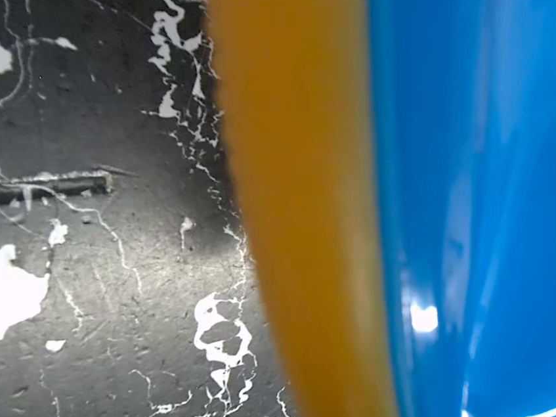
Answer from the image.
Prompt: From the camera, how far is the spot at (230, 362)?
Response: ~9.1 inches.

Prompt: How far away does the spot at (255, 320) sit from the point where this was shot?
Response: ~8.9 inches.

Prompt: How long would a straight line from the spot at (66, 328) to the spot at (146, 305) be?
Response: ~1.1 inches.

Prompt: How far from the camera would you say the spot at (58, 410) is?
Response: ~8.2 inches.

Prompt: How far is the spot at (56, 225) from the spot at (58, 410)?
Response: ~3.1 inches.

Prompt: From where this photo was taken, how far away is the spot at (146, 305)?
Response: ~8.1 inches.

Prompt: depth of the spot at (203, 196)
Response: ~7.7 inches.

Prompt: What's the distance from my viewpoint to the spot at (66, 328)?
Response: ~7.8 inches.

